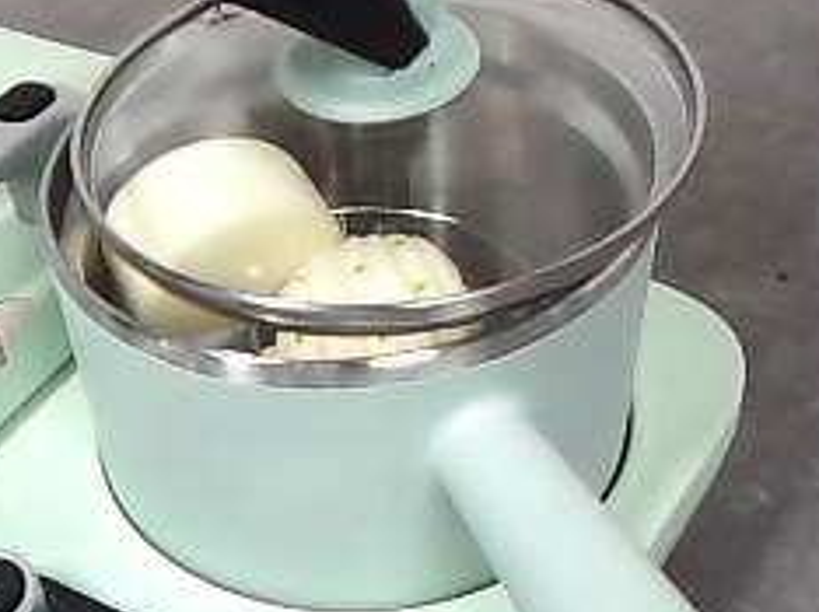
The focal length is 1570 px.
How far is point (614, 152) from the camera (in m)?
0.389
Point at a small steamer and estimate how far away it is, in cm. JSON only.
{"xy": [358, 463], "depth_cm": 36.8}
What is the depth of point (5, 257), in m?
0.468
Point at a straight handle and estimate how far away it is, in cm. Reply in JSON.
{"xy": [582, 571], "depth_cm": 32.5}
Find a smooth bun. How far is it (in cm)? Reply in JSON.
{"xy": [218, 222], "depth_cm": 41.5}
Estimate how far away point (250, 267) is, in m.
0.418
